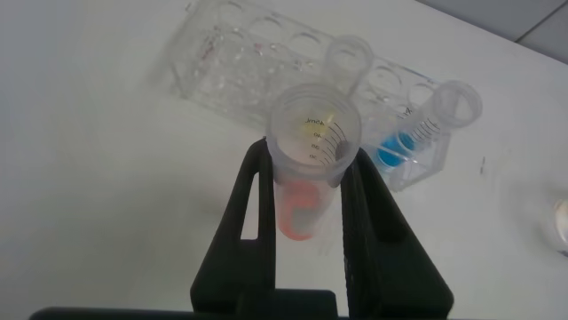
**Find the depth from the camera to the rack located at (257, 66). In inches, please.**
About 11.8 inches.

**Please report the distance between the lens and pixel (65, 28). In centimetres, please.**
Looks like 31.1 centimetres.

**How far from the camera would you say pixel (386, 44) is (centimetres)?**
Pixel (386, 44) sits about 34.7 centimetres away.

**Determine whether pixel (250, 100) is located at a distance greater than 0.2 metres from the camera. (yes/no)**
yes

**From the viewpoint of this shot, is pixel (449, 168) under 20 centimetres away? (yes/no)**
no

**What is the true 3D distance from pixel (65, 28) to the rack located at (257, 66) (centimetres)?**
Roughly 21.6 centimetres.

